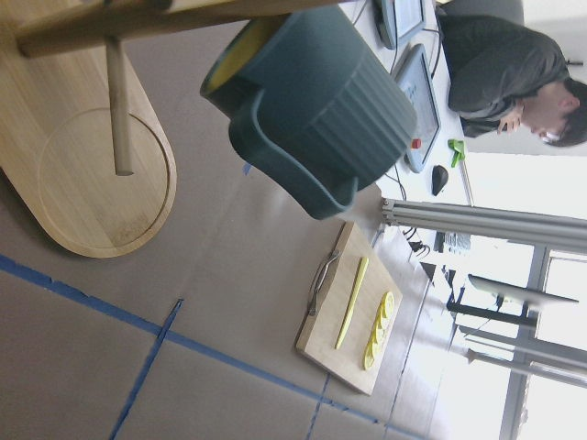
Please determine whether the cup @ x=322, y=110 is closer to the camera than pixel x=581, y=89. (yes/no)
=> yes
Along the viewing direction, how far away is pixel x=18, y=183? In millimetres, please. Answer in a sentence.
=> It's about 313 millimetres away.
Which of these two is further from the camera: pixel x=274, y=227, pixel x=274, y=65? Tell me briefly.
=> pixel x=274, y=227
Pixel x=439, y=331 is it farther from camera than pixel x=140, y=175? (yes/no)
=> yes
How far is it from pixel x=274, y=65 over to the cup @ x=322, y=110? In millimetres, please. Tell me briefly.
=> About 32 millimetres apart.
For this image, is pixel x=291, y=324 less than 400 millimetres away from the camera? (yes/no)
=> no
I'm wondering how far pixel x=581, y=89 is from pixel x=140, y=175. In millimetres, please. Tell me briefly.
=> 1600 millimetres
